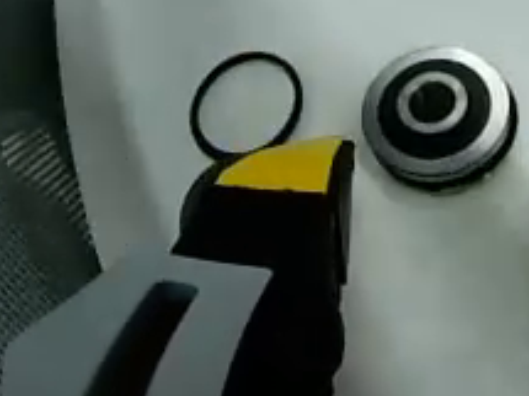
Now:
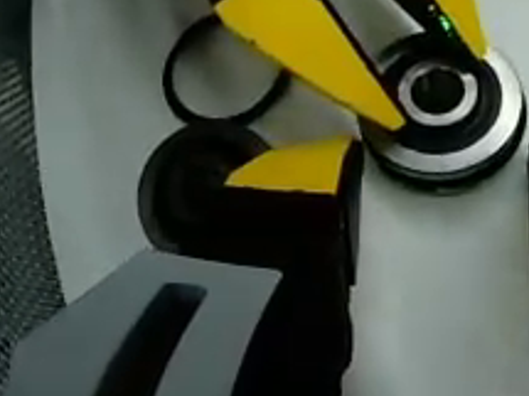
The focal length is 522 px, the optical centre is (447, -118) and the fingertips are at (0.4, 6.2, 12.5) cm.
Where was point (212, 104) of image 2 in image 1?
[238, 139]
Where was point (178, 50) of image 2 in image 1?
[201, 91]
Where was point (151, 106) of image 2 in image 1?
[181, 149]
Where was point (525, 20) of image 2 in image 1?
[513, 27]
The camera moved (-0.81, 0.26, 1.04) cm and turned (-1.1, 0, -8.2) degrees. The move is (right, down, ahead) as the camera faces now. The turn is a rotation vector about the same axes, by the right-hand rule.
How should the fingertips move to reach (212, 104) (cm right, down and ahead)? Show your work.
Match in image 1: (238, 139)
Lens distortion: too large to triangulate
Estimated depth ≈ 13.6 cm
Right of the camera ≈ -7.1 cm
Down from the camera ≈ 6.7 cm
Offset = (right, down, depth) - fingertips = (-7.1, 6.7, 13.6) - (0.4, 6.2, 12.5) = (-7.5, 0.5, 1.1) cm
Between the fingers? no
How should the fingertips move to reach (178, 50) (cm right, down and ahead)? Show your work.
Match in image 1: (201, 91)
Lens distortion: too large to triangulate
Estimated depth ≈ 15.0 cm
Right of the camera ≈ -8.9 cm
Down from the camera ≈ 5.6 cm
Offset = (right, down, depth) - fingertips = (-8.9, 5.6, 15.0) - (0.4, 6.2, 12.5) = (-9.3, -0.6, 2.5) cm
Between the fingers? no
